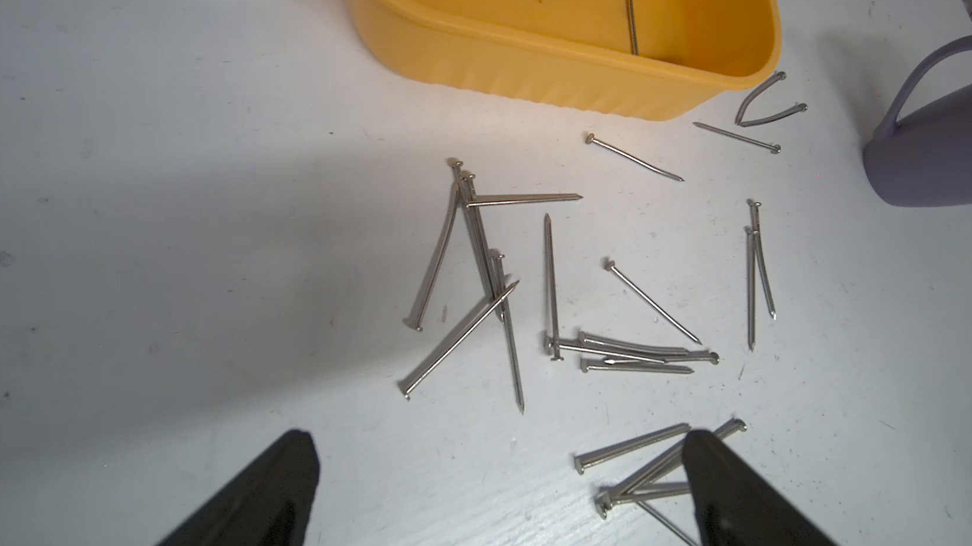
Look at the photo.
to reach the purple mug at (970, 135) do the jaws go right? yes
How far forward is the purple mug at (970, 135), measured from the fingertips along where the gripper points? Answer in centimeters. Estimated 19.7 cm.
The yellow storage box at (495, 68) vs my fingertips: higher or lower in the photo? The yellow storage box at (495, 68) is higher in the photo.
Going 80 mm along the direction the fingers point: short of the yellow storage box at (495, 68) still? yes
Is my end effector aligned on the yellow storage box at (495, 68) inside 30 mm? no
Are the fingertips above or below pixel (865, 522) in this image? In the image, the fingertips are above pixel (865, 522).
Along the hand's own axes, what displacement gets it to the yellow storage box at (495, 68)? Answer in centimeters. The gripper should go 0.4 cm left, 6.4 cm up and 14.6 cm forward.
